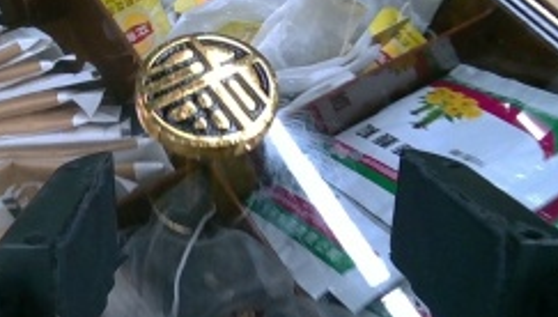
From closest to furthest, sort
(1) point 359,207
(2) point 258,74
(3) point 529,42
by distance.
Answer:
1. (2) point 258,74
2. (1) point 359,207
3. (3) point 529,42

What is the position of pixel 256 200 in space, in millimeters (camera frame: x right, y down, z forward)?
(-7, 13, 152)

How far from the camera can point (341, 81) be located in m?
0.160

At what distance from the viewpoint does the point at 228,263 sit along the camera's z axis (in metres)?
0.121

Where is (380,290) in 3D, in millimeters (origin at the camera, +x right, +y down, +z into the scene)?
(25, 34, 132)

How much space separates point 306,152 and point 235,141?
2.50 inches

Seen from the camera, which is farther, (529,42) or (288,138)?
(529,42)

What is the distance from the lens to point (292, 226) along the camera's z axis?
0.489ft

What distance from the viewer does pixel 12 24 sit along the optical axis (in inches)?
7.86

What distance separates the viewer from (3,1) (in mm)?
192

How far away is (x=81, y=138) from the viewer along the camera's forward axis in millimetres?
137

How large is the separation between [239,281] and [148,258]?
2.3cm

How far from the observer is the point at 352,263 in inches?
5.43

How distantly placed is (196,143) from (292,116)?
0.055 meters

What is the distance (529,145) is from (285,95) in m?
0.075

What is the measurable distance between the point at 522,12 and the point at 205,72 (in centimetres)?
12.5

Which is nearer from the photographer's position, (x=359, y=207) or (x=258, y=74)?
(x=258, y=74)

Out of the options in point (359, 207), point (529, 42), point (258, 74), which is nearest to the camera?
point (258, 74)

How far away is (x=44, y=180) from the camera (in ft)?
0.420

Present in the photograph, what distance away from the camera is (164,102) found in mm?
108

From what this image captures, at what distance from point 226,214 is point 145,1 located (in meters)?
0.094

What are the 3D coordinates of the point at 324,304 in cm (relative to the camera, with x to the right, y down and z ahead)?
(1.1, 3.6, 12.7)

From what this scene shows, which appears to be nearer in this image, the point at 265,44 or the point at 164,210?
the point at 164,210
